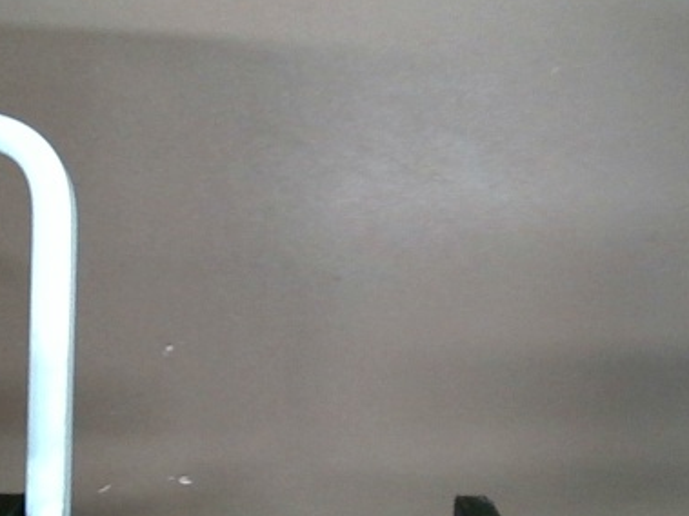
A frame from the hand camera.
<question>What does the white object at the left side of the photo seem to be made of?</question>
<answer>It seems to be made of a smooth, hard material such as painted metal or plastic.</answer>
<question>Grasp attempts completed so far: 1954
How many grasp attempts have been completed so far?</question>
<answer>So far, 1954 grasp attempts have been completed.</answer>
<question>how about the white handle located at (44, 380), is it farther than 20 cm from the camera</question>
<answer>no</answer>
<question>From where this photo was taken, how far away is point (384, 151)? Round it. Tell me briefly.</question>
<answer>Looks like 31 cm.</answer>
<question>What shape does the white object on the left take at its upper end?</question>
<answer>It bends over to the left in a rounded curve.</answer>
<question>How far is the white handle located at (44, 380) away from point (215, 386)? Round it. Tell me briefly.</question>
<answer>approx 16 cm</answer>
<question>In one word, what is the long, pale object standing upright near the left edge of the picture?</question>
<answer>Bar</answer>
